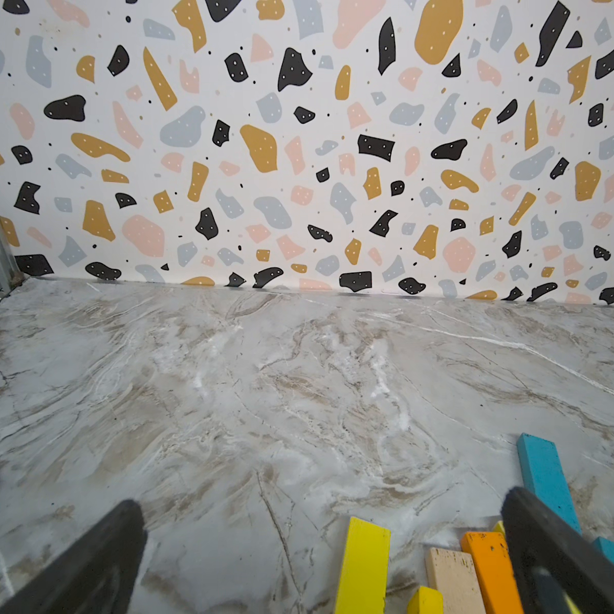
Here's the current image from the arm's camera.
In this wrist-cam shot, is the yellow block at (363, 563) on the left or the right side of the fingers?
Right
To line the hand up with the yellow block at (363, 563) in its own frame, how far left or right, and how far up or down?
Right: 3.5 cm / down: 15.0 cm
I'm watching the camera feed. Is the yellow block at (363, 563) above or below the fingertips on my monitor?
Below
